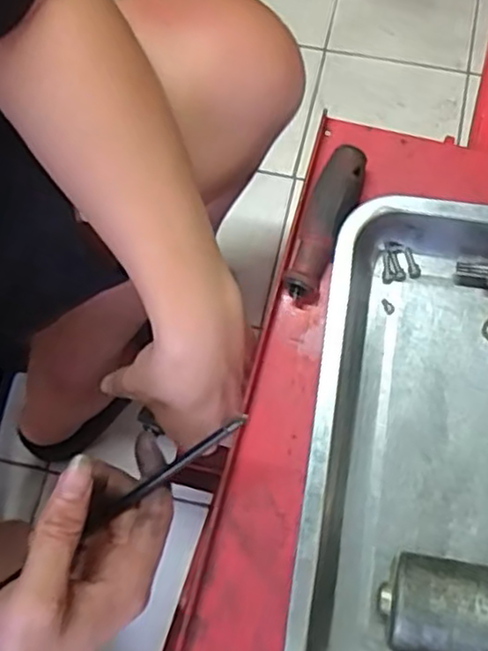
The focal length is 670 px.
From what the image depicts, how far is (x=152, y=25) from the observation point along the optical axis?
17.31 inches

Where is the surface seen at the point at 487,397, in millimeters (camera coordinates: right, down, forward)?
(161, 47, 435)

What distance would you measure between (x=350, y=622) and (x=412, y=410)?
0.420 ft

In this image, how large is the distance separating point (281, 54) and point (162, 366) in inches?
9.08

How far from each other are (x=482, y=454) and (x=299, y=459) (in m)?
0.12

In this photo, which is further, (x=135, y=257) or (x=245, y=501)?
(x=245, y=501)

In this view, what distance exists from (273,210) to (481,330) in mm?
418

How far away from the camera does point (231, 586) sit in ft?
1.43

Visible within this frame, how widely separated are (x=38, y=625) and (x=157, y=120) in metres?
0.26

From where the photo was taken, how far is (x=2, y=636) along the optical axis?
35.1 centimetres

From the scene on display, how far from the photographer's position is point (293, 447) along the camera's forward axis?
1.464 feet

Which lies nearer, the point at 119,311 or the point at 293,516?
the point at 293,516

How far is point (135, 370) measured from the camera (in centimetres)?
44.3

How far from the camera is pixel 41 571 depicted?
354mm

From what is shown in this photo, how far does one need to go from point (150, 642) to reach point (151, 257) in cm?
49.1

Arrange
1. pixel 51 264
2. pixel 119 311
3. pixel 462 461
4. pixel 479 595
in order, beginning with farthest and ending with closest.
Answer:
pixel 119 311 > pixel 51 264 > pixel 462 461 > pixel 479 595

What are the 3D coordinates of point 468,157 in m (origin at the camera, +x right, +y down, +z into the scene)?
(0.168, -0.126, 0.472)

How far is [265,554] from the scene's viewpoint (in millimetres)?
438

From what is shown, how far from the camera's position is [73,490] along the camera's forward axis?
375 millimetres

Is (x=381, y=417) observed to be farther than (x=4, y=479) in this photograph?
No

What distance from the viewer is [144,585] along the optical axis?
0.39m

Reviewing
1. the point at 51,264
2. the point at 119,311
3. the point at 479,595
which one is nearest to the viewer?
the point at 479,595

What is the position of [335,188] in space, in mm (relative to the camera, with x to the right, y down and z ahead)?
(63, -95, 446)
